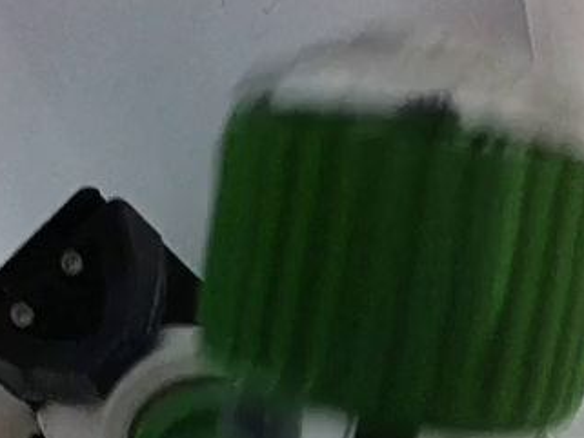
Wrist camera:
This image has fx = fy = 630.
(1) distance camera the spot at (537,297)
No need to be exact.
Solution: 0.07 metres.
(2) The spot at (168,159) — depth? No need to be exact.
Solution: 0.65 metres.
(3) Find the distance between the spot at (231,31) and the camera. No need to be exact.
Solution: 0.57 metres.
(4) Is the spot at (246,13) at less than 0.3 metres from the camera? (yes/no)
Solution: No.
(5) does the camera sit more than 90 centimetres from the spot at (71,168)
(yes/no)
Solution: No.
